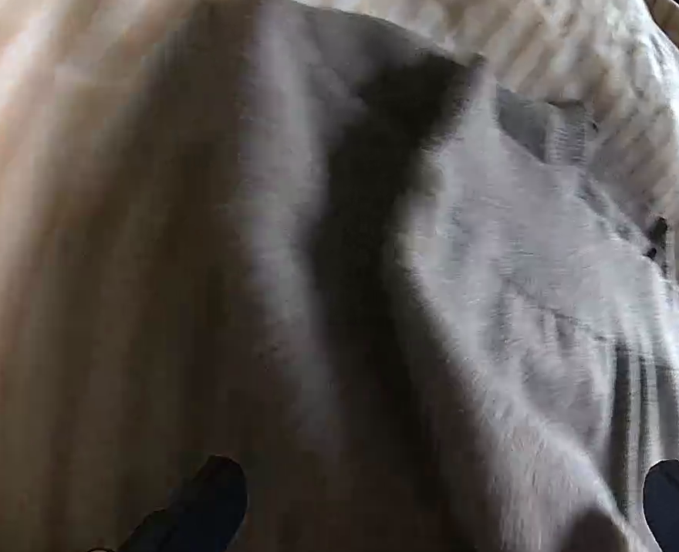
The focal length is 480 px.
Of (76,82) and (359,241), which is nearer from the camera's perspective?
(76,82)

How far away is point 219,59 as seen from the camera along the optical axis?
0.404 feet

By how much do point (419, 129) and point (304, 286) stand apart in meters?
0.077

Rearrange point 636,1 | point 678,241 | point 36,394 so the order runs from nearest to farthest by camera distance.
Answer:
point 36,394 → point 636,1 → point 678,241

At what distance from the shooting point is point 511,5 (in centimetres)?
17.9

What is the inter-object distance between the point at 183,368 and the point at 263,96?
0.236 feet

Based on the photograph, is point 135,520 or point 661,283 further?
point 661,283

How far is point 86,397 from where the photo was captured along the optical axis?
0.098m

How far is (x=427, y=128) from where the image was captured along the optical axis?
0.163 metres

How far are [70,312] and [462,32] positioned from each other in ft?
0.584

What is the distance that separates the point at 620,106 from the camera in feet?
0.767

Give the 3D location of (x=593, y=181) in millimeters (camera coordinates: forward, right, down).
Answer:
(245, 146, -59)

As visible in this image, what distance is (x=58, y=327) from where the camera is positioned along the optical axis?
0.314 ft

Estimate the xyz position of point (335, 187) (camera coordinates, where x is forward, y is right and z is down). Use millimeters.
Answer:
(138, -2, -26)

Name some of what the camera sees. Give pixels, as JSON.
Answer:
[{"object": "grey garment", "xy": [515, 299]}]

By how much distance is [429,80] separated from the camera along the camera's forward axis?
16.8 centimetres

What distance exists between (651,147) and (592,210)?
79 mm

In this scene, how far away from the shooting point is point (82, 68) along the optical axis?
3.86 inches
